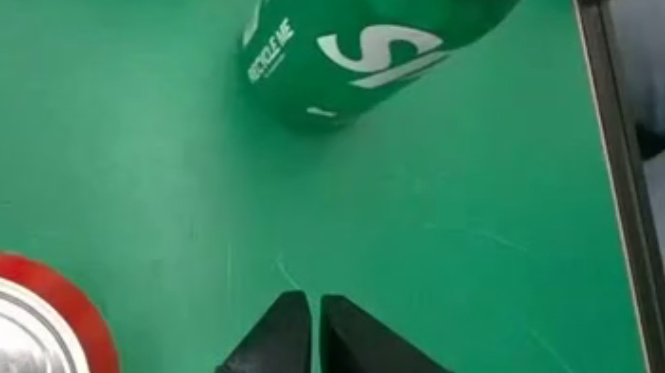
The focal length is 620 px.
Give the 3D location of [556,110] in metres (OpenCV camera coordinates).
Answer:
(0.113, -0.038, 0.331)

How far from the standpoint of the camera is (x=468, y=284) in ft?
0.966

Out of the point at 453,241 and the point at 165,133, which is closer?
the point at 165,133

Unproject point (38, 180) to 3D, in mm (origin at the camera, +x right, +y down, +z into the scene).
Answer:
(-116, -2, 231)

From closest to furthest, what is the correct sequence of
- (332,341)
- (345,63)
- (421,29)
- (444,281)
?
(332,341) < (421,29) < (345,63) < (444,281)

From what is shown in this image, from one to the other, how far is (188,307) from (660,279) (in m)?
0.244

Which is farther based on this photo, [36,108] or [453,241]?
[453,241]

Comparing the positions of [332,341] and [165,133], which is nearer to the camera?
[332,341]

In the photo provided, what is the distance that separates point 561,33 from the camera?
0.340 meters

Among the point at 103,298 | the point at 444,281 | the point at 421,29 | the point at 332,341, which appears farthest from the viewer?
the point at 444,281

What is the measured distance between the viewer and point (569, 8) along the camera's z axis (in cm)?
34.5

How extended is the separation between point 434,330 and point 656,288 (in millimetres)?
129

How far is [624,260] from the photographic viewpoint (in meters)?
0.330

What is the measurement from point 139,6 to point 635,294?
0.280m

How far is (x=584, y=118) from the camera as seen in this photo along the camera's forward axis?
336 mm

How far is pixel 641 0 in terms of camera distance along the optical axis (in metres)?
0.619

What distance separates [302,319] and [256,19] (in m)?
0.173

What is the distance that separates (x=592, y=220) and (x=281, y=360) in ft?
0.938

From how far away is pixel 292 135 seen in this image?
0.274 meters

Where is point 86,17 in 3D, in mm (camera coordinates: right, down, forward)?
(-103, -71, 250)

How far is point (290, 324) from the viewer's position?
89 mm

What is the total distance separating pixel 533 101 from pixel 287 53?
0.518 ft

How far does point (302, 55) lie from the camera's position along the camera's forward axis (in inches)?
8.39
